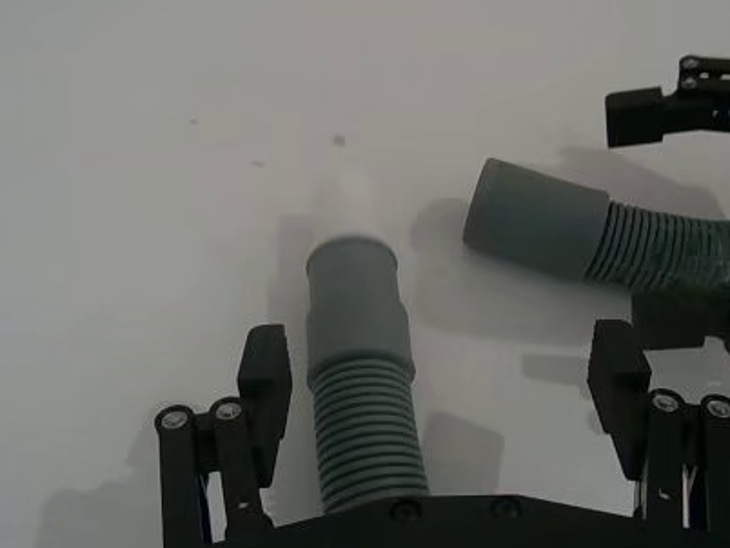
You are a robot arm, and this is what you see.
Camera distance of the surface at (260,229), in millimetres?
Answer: about 189 millimetres
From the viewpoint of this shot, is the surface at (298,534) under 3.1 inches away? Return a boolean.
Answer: false
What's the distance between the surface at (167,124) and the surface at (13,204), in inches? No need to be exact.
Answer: about 2 inches
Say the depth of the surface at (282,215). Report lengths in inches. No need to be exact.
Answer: about 8 inches
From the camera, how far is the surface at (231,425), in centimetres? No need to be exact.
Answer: about 13 centimetres
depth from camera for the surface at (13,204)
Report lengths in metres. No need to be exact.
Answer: about 0.18 metres
